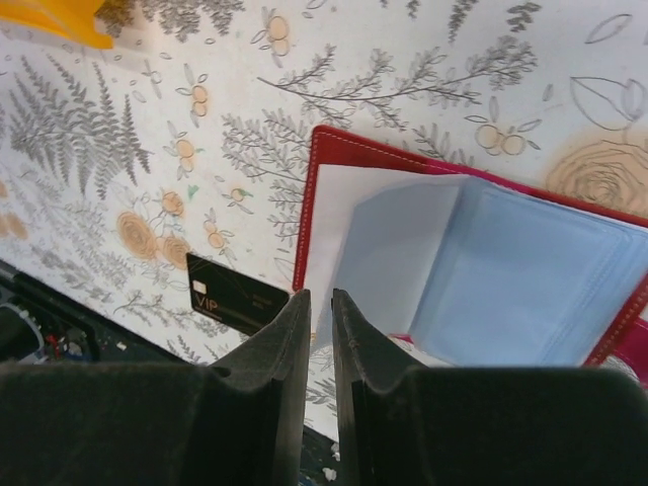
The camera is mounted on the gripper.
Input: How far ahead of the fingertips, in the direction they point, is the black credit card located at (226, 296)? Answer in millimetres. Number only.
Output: 74
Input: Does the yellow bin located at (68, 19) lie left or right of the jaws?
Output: left
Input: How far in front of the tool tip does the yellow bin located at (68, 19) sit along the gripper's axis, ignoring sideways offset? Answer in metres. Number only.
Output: 0.111
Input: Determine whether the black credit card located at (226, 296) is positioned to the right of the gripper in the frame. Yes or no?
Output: No
